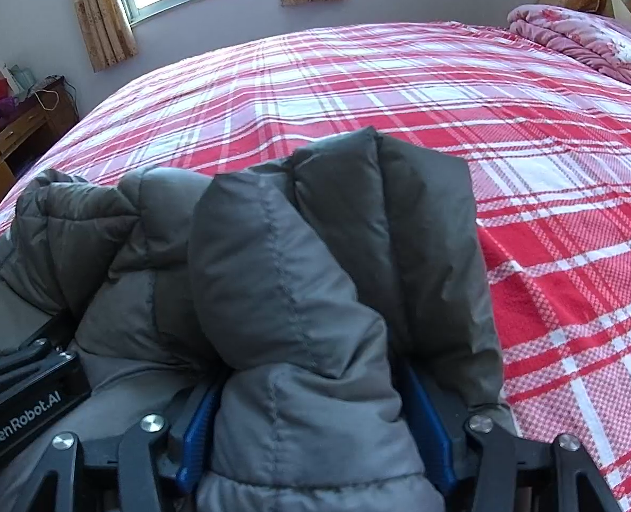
bed sheet position in the image - [589, 234]
